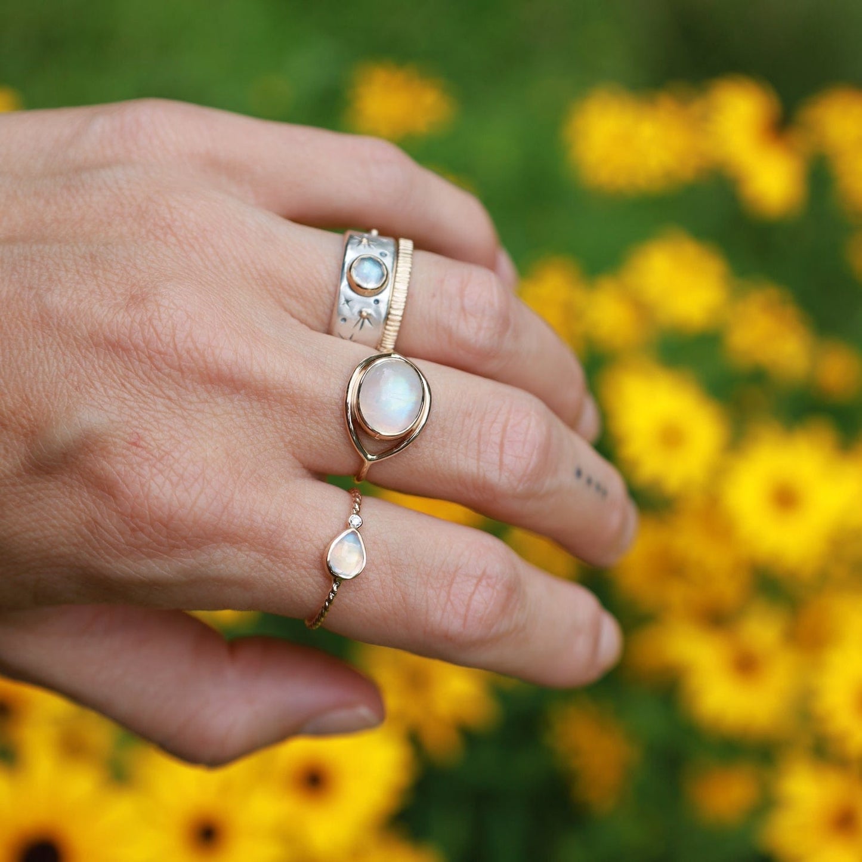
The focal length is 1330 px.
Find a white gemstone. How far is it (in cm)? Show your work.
Pixel: (389, 396)
Opposite edges: (385, 436), (395, 357)
Apparent size = √((395 - 385)² + (436 - 357)²) = 80 px
Physical size ≈ 1.0 cm
Depth = focal length × physical size / apparent size = 1330 × 1.0 / 80 = 16.6 cm
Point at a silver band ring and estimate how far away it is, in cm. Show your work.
Pixel: (364, 288)
Opposite edges: (357, 343), (372, 230)
Apparent size = √((372 - 357)² + (343 - 230)²) = 114 px
Physical size ≈ 1.5 cm
Depth = focal length × physical size / apparent size = 1330 × 1.5 / 114 = 17.5 cm
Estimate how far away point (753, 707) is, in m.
0.237
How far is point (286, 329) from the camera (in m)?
0.173
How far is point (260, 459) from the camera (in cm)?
16.8
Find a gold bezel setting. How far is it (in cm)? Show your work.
Pixel: (361, 424)
Opposite edges: (361, 479), (392, 352)
Apparent size = √((392 - 361)² + (479 - 352)²) = 131 px
Physical size ≈ 1.7 cm
Depth = focal length × physical size / apparent size = 1330 × 1.7 / 131 = 17.3 cm
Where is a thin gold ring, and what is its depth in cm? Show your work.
Pixel: (343, 557)
Opposite edges: (319, 627), (358, 490)
Apparent size = √((358 - 319)² + (627 - 490)²) = 142 px
Physical size ≈ 1.8 cm
Depth = focal length × physical size / apparent size = 1330 × 1.8 / 142 = 16.9 cm
